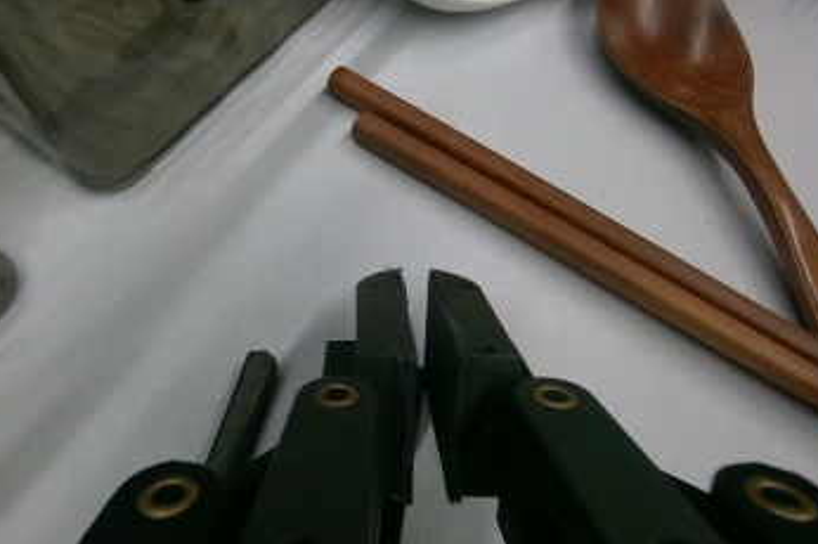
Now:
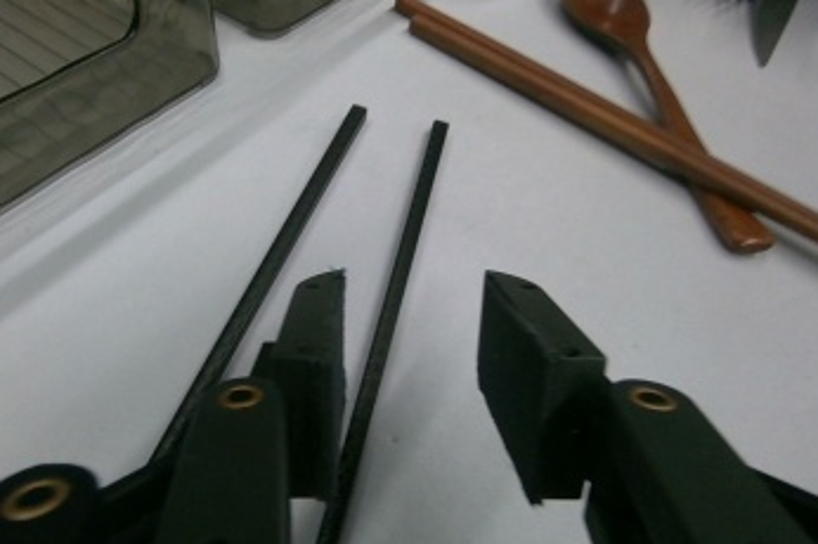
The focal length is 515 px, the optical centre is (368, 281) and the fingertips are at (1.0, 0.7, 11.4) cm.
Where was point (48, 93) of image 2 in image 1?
out of view
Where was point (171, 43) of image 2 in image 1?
out of view
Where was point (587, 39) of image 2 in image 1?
[648, 108]
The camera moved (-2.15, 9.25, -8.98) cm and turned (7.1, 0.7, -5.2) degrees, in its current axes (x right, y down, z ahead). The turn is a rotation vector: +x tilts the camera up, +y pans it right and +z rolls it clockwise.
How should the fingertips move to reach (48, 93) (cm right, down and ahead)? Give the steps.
Same point in image 1: out of view, so can't triangulate
Depth: about 14.9 cm
Right of the camera: about -9.4 cm
Down from the camera: about -5.5 cm
Offset = (right, down, depth) - fingertips = (-9.4, -5.5, 14.9) - (1.0, 0.7, 11.4) = (-10.4, -6.2, 3.5) cm
Would the fingertips close on that exact spot? no
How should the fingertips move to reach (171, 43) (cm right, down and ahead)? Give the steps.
Same point in image 1: out of view, so can't triangulate
Depth: about 17.6 cm
Right of the camera = (x - centre x) * depth / focal length = (171 - 368) * 17.6 / 515 = -6.7 cm
Down from the camera = (y - centre y) * depth / focal length = (43 - 281) * 17.6 / 515 = -8.1 cm
Offset = (right, down, depth) - fingertips = (-6.7, -8.1, 17.6) - (1.0, 0.7, 11.4) = (-7.7, -8.8, 6.2) cm
Would the fingertips close on that exact spot? no
